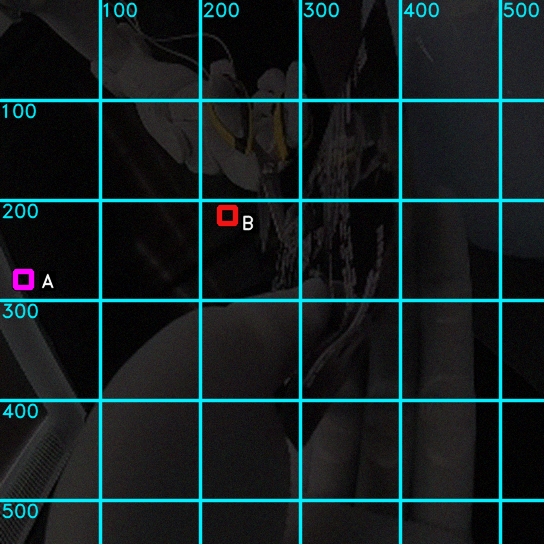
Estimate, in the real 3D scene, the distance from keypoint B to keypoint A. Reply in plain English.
Measured point to point, keypoint B and keypoint A are 112.2 cm apart.
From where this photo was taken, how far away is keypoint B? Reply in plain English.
Keypoint B lies at roughly 127.3 cm from the camera.
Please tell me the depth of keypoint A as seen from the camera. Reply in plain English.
The camera is separated from keypoint A by 113.7 cm.
